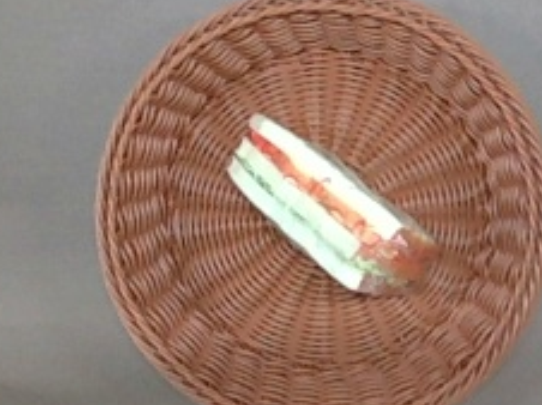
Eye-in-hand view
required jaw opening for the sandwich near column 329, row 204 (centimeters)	6
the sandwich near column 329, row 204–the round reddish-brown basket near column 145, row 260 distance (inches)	6
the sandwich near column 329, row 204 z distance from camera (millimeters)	546
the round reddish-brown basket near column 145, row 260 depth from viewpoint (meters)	0.62
